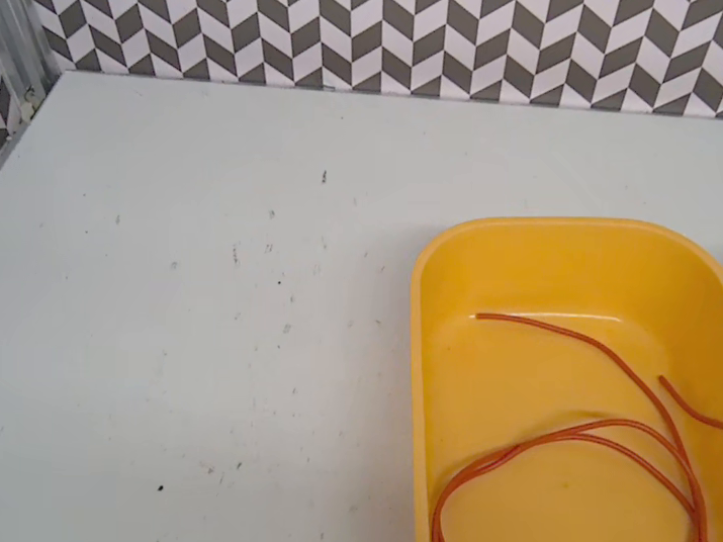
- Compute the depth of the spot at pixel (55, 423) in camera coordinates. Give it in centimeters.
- 36.5cm
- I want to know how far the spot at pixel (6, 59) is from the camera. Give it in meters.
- 0.610m
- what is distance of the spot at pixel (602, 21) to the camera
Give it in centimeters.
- 57.5cm
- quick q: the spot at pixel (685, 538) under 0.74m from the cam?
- yes
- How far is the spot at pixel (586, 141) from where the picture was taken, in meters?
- 0.564m
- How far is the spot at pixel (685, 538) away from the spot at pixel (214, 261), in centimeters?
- 31.5cm
